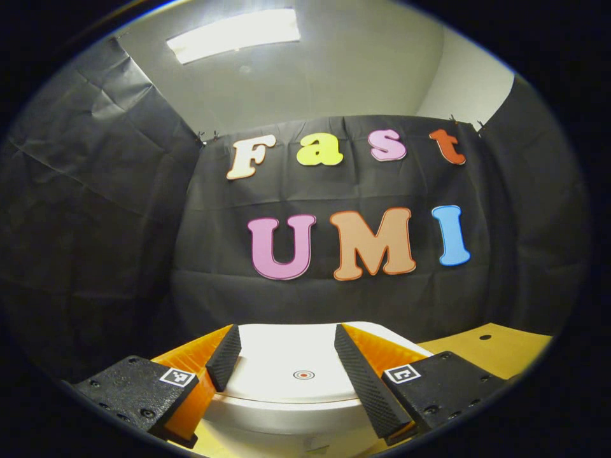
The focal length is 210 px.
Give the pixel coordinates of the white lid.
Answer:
[291, 357]

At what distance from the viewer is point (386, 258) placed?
74.1 centimetres

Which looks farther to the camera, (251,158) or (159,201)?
(251,158)

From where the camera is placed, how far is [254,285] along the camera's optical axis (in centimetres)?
80.2

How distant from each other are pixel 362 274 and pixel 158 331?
0.993 m

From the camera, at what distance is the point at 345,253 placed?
0.772m

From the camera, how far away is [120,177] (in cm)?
48.0

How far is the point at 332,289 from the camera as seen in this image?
74.6 cm

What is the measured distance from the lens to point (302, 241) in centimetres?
81.3

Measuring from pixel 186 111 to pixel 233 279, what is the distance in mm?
2099

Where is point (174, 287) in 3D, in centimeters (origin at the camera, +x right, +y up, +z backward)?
(-68.8, -35.8, -86.1)

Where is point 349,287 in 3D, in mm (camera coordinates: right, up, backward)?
(175, -254, -738)

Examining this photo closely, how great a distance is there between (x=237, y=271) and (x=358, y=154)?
83.4cm

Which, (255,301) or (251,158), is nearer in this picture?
(255,301)

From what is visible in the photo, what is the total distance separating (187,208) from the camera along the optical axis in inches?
37.50

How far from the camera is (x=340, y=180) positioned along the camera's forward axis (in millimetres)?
861

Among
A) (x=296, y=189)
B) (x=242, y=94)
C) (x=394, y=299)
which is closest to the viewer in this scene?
(x=394, y=299)

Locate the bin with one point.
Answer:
[285,407]

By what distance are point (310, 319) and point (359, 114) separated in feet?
7.689
